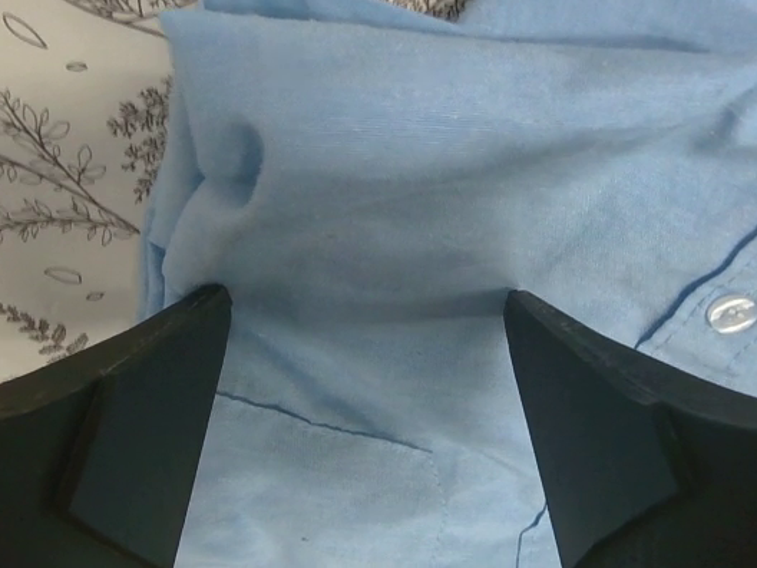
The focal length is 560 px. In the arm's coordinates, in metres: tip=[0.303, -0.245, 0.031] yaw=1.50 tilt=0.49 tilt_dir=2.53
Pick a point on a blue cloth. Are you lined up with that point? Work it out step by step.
Blue cloth: pixel (608, 144)
Where the gripper would land: (365, 302)
Error right in the picture ≈ 0.058 m
Error up in the picture ≈ 0.042 m
Picture right, in the arm's axes = (cos(yaw), sin(yaw)) = (cos(1.50), sin(1.50)) = (0.071, 0.997)
Picture up, in the arm's axes = (-sin(yaw), cos(yaw)) = (-0.997, 0.071)
Move = error right × picture right + error up × picture up = 0.058 × (0.071, 0.997) + 0.042 × (-0.997, 0.071) = (-0.038, 0.061) m
Target = tip + move = (0.303, -0.245) + (-0.038, 0.061) = (0.265, -0.184) m
Distance to move = √((-0.038)² + 0.061²) = 0.072 m
Lined up (within 0.02 m)? 0.072 ≥ 0.02, so no
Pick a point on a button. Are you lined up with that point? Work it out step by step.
Button: pixel (733, 314)
Where the gripper would land: (365, 302)
Error right in the picture ≈ 0.109 m
Error up in the picture ≈ -0.012 m
Picture right, in the arm's axes = (cos(yaw), sin(yaw)) = (cos(1.50), sin(1.50)) = (0.071, 0.997)
Picture up, in the arm's axes = (-sin(yaw), cos(yaw)) = (-0.997, 0.071)
Move = error right × picture right + error up × picture up = 0.109 × (0.071, 0.997) + (-0.012) × (-0.997, 0.071) = (0.020, 0.108) m
Target = tip + move = (0.303, -0.245) + (0.020, 0.108) = (0.323, -0.137) m
Distance to move = √(0.020² + 0.108²) = 0.110 m
Lined up (within 0.02 m)? 0.110 ≥ 0.02, so no
